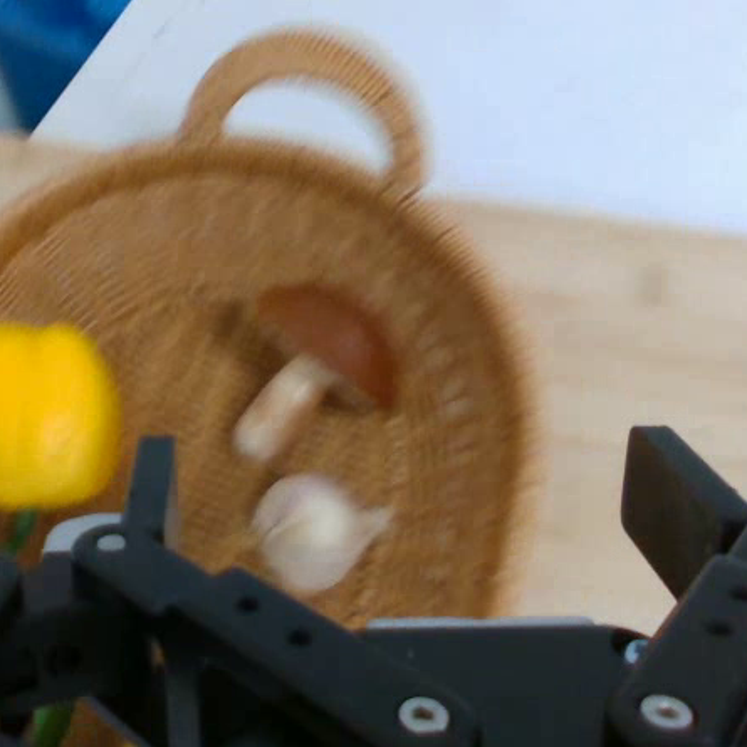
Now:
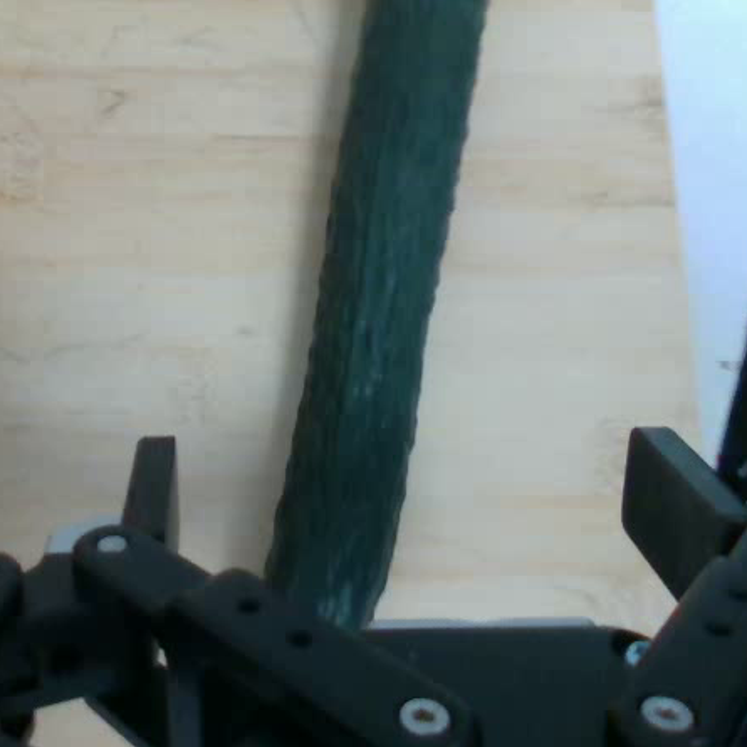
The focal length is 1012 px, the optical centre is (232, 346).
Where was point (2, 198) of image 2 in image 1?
[559, 533]
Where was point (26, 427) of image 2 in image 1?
hidden
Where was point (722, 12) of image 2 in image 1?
out of view
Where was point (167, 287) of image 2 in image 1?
hidden
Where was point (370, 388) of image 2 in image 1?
out of view
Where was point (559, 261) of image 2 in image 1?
out of view
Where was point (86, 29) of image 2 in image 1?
[623, 415]
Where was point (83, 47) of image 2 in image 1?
[620, 428]
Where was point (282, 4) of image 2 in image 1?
out of view
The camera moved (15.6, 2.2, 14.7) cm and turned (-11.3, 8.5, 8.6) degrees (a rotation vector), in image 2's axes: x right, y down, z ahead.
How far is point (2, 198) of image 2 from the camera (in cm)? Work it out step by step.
Match in image 1: (559, 533)
Lens distortion: small
Without the rotation = (559, 533) rotated by (11.3, -8.5, -8.6) degrees = (405, 291)
Shift in x = 405 − 2 = 403 px
Pixels from centre = 405 − 232 = 173 px
Depth = (focal length × move right − pixels from centre × move ahead) ÷ shift = (1012 × 15.6 − 173 × 14.7) ÷ 403 = (15787.2 − 2543.1) ÷ 403 = 13244.1 ÷ 403 = 32.9 cm
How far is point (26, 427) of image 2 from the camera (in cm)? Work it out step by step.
Match in image 1: hidden, so can't triangulate
Estimated depth ≈ 31.8 cm
